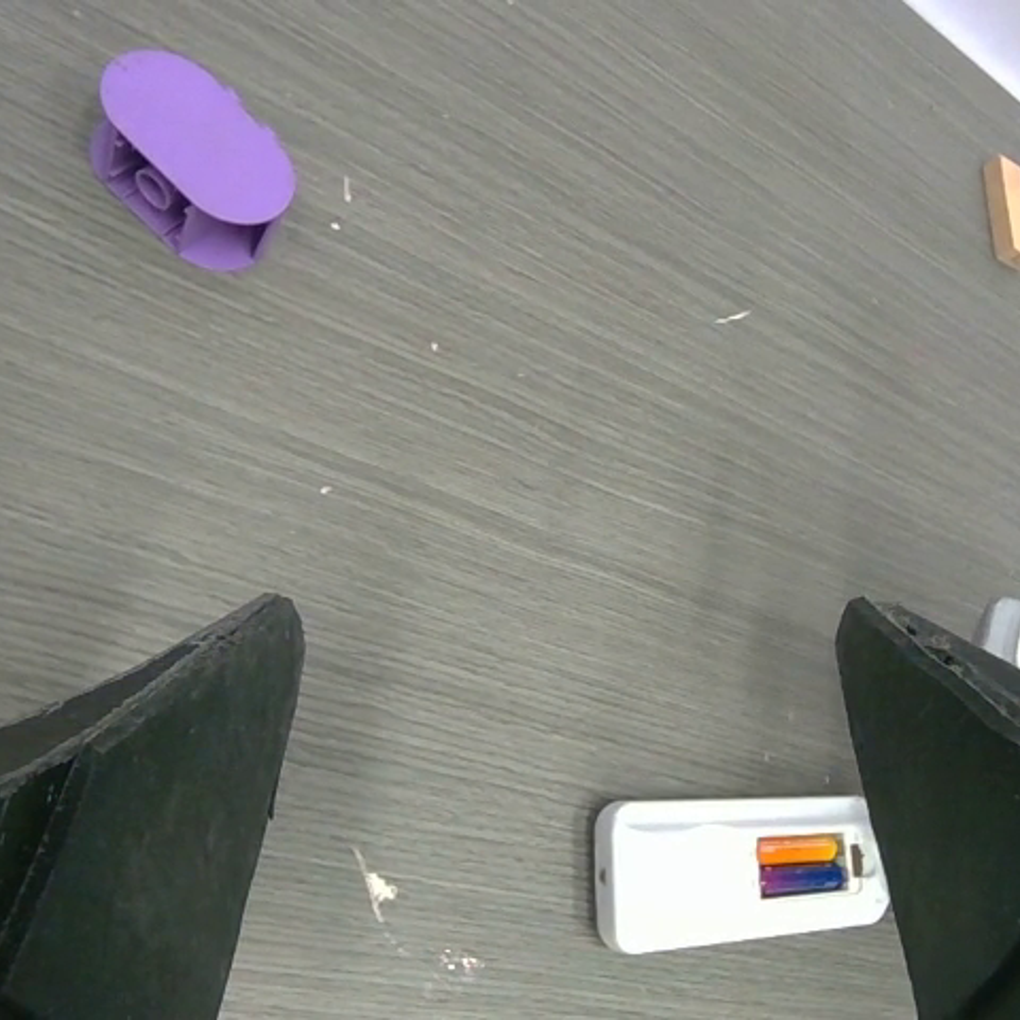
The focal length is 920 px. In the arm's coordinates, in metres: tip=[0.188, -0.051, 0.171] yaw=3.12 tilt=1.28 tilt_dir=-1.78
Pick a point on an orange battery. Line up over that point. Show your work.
Orange battery: pixel (780, 848)
Going straight down, the gripper lands at: (301, 732)
Gap right in the picture ≈ 0.175 m
Gap up in the picture ≈ -0.033 m
Picture right, in the arm's axes = (cos(yaw), sin(yaw)) = (cos(3.12), sin(3.12)) = (-1.000, 0.022)
Picture up, in the arm's axes = (-sin(yaw), cos(yaw)) = (-0.022, -1.000)
Move = gap right × picture right + gap up × picture up = 0.175 × (-1.000, 0.022) + (-0.033) × (-0.022, -1.000) = (-0.174, 0.037) m
Target = tip + move = (0.188, -0.051) + (-0.174, 0.037) = (0.014, -0.014) m
Distance to move = √((-0.174)² + 0.037²) = 0.178 m
Lined up before moving (within 0.02 m)? 0.178 ≥ 0.02, so no
